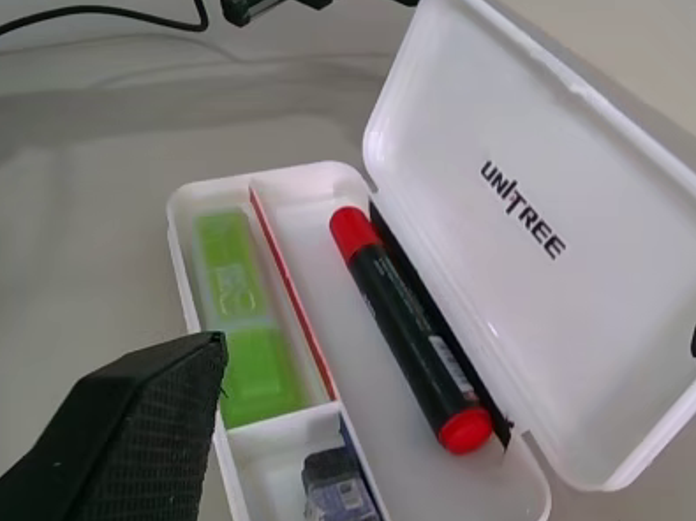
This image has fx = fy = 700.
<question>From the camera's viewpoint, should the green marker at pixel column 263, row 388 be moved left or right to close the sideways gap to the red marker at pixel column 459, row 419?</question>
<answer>Right.</answer>
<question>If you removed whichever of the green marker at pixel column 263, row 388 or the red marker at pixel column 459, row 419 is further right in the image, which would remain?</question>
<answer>The green marker.</answer>
